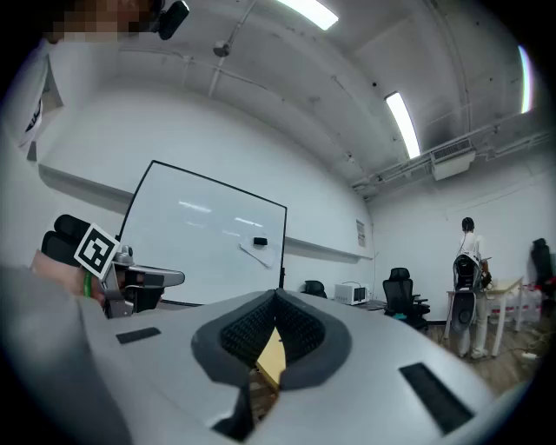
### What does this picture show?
A fisheye view from a gripper with dark-tipped jaws, looking into a white-walled room with a board on a stand, office chairs, a hand holding a device with a square black-and-white marker, and someone standing near a table.

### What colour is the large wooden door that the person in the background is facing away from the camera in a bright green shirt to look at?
The person in the background is wearing a white top, not a bright green shirt, and no large wooden door can be seen.

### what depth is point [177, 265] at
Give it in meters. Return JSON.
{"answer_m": 0.67}

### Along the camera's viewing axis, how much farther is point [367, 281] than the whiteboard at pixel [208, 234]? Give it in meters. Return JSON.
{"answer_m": 1.59}

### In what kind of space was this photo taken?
An indoor office or workshop room

